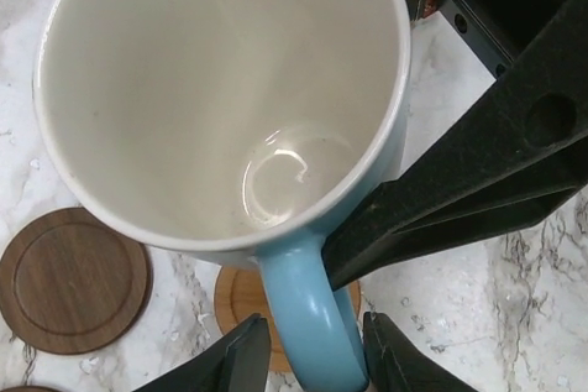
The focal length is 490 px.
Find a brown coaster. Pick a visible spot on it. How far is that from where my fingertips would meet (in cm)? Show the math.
Where the fingertips would meet: at (314, 324), depth ≈ 14.9 cm
Brown coaster: at (74, 281), depth ≈ 29.0 cm
Forward = object depth − fingertip depth = 29.0 − 14.9 = 14.1 cm
Right of the fingertips ≈ -15.2 cm
Down from the fingertips ≈ -0.8 cm
Straight-line distance = √(forward² + right² + down²) = √(14.1² + (-15.2)² + (-0.8)²) = 20.7 cm
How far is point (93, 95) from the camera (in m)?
0.12
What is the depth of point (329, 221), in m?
0.10
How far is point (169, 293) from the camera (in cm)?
29.9
